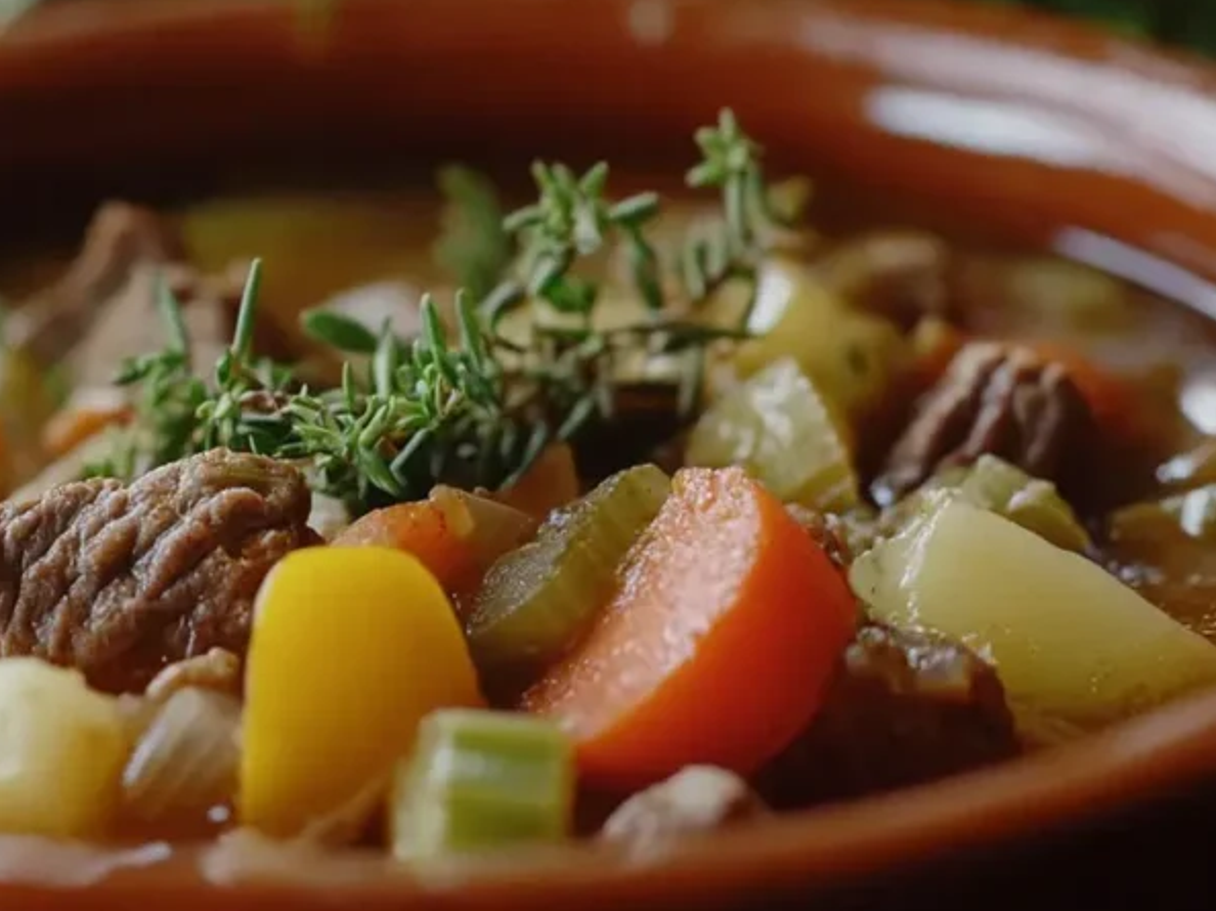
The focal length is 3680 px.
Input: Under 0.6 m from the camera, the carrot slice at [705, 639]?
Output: Yes.
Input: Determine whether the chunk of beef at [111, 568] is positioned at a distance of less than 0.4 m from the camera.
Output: Yes.
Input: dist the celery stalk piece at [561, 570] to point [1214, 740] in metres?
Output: 0.060 m.
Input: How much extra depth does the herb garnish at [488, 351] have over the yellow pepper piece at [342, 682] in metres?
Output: 0.043 m.
